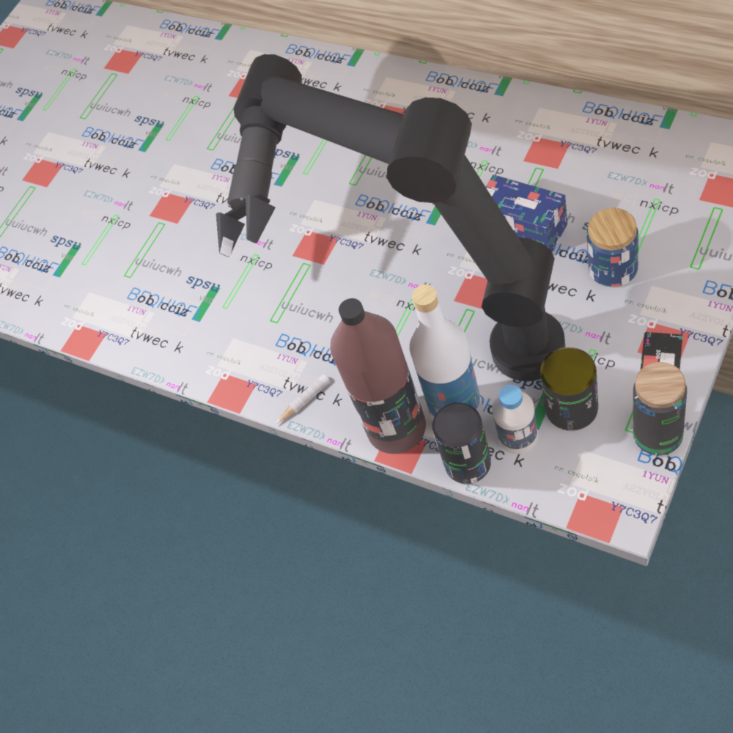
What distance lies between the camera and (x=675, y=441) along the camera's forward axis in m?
1.47

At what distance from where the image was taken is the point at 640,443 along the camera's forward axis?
58.74 inches

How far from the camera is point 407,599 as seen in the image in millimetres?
2377

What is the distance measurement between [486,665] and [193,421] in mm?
939

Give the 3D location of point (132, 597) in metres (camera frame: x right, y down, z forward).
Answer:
(-0.532, 0.523, 2.511)

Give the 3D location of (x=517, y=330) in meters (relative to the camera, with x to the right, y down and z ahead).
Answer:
(0.208, -0.049, 1.525)

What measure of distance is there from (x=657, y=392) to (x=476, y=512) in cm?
110.8

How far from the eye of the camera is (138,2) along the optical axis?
7.227 feet

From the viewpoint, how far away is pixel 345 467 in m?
2.57

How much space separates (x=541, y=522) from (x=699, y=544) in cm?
95.6

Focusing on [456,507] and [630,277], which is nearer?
[630,277]

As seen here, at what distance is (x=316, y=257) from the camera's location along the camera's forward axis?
1794mm

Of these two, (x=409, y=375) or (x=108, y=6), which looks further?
(x=108, y=6)

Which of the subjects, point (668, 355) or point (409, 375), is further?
point (668, 355)

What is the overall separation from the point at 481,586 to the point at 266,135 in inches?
45.70

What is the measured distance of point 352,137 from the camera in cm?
138.5

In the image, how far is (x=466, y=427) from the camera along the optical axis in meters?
1.44
